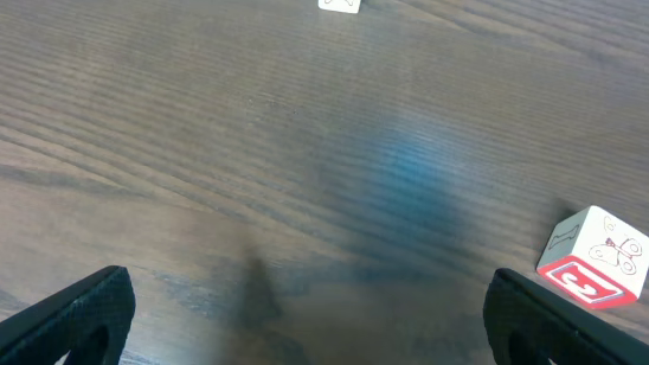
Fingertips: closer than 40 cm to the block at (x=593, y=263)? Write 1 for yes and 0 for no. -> 1
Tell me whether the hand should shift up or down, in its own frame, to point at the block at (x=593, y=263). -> down
